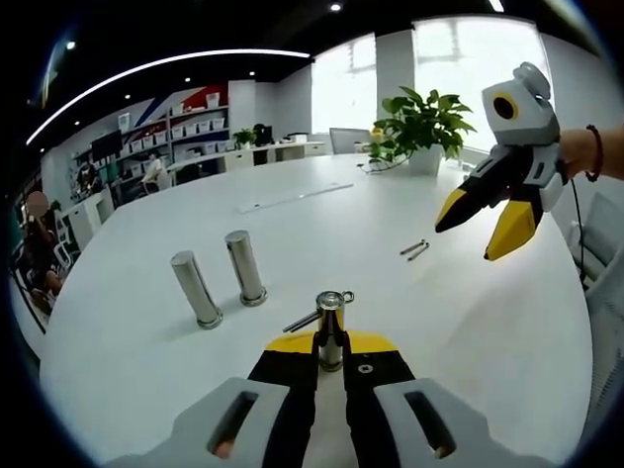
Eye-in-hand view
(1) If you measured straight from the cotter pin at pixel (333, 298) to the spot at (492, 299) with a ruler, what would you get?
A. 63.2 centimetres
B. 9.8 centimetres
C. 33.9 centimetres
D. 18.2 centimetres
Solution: D
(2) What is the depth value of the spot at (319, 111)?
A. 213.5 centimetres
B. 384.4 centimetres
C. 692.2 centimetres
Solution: B
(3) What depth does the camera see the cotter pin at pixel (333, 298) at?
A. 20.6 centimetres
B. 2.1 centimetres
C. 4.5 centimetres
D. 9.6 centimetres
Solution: D
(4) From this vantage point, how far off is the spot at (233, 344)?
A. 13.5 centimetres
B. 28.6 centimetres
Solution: A
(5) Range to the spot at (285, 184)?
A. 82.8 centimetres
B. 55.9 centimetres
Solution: B
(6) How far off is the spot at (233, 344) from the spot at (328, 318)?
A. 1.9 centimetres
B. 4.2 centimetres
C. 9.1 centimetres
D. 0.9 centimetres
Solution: C
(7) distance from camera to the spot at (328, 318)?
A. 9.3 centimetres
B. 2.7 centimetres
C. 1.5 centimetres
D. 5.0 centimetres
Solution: A
